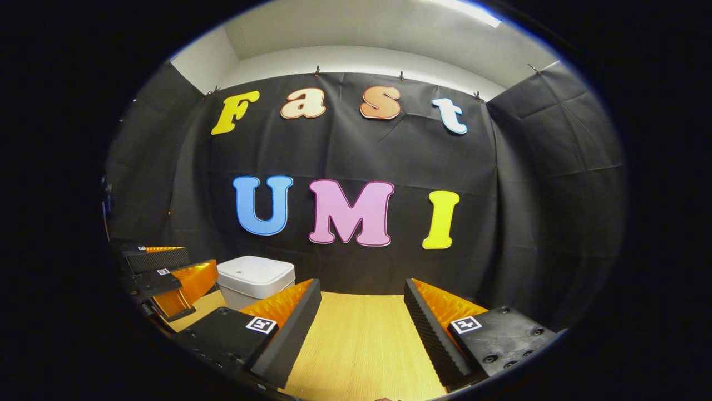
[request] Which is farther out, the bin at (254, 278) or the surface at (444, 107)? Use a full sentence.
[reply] As for the bin at (254, 278) and the surface at (444, 107), the farther away is the surface at (444, 107).
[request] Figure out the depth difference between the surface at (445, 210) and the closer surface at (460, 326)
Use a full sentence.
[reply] The surface at (445, 210) is more remote from the camera than the surface at (460, 326) by 68.1 cm.
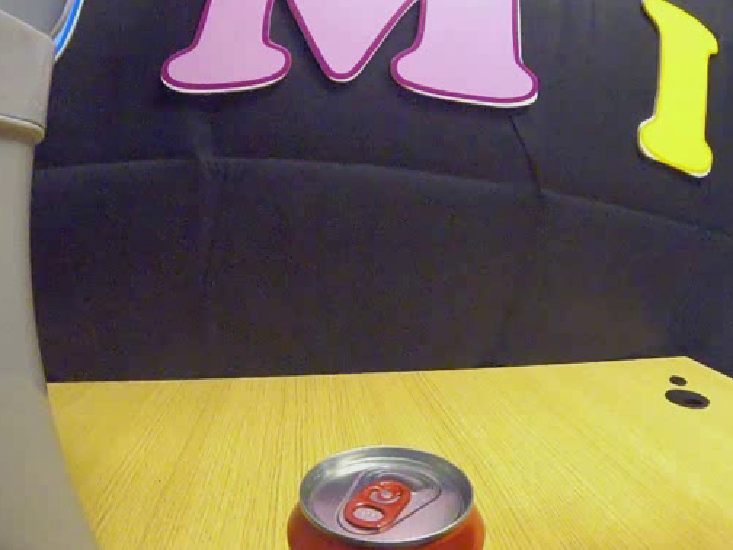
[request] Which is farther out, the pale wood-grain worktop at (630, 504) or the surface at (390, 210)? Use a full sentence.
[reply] As for the pale wood-grain worktop at (630, 504) and the surface at (390, 210), the farther away is the surface at (390, 210).
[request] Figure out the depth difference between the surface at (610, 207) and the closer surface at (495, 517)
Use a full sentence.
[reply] The surface at (610, 207) is more remote from the camera than the surface at (495, 517) by 24.4 cm.
